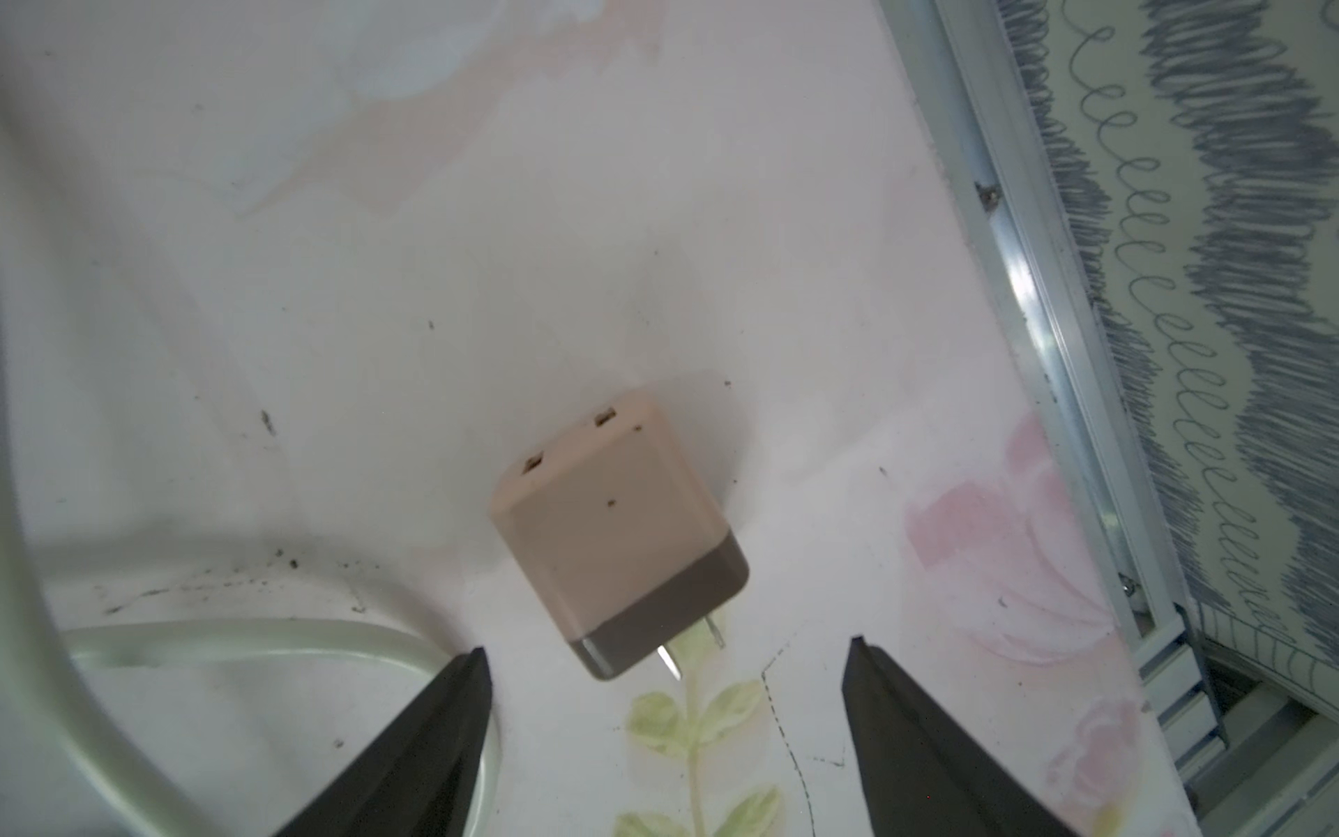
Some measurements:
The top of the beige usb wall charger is 2.6 centimetres above the table.
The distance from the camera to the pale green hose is 10.6 centimetres.
